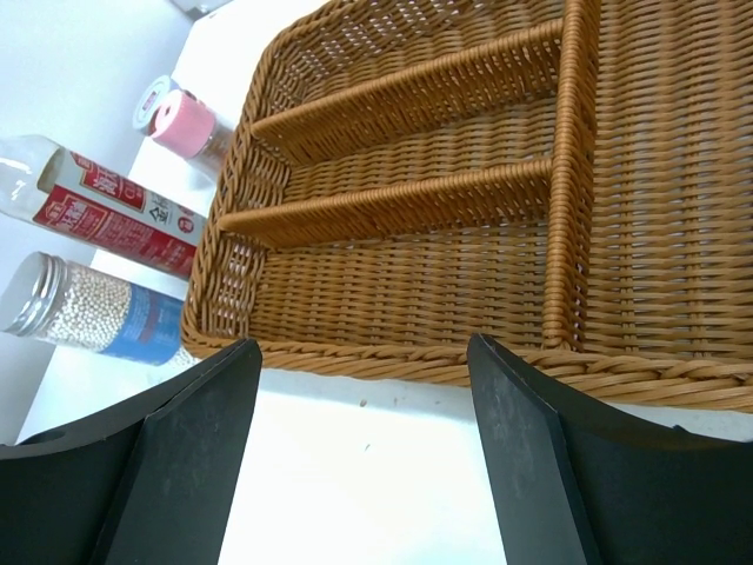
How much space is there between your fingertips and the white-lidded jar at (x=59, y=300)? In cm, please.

Around 26.2 centimeters to the white-lidded jar at (x=59, y=300).

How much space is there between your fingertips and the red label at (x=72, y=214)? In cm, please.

Around 30.5 centimeters to the red label at (x=72, y=214).

